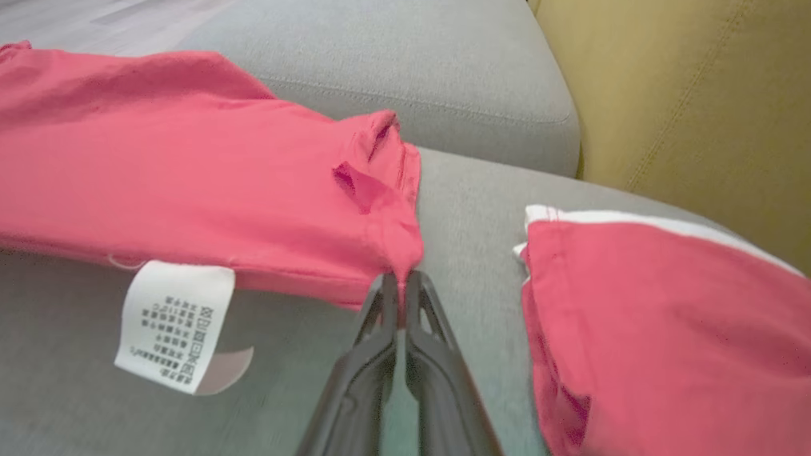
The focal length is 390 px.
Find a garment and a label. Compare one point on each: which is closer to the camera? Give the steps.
Garment: pixel (711, 402), depth ≈ 13.3 cm
Label: pixel (177, 294), depth ≈ 10.0 cm
Comparison: 10.0 < 13.3
Answer: label
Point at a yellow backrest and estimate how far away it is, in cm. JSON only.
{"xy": [729, 36], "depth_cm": 31.8}
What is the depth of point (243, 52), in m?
0.470
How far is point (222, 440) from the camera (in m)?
0.135
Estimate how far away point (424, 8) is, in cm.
61.1
